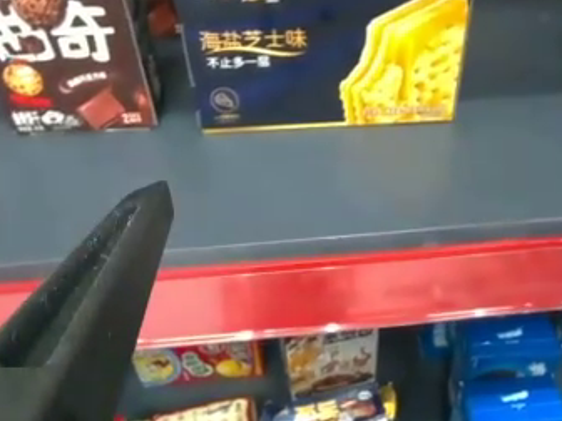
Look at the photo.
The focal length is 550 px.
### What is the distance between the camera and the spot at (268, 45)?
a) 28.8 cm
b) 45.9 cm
a) 28.8 cm

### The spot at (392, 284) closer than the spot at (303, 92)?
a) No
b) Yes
b) Yes

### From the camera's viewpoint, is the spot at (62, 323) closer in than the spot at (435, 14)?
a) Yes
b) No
a) Yes

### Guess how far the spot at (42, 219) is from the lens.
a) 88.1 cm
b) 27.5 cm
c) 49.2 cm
b) 27.5 cm

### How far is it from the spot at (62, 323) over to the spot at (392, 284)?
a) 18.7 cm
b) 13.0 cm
a) 18.7 cm

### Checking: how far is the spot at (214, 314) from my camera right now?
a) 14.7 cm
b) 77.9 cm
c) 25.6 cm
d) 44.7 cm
c) 25.6 cm

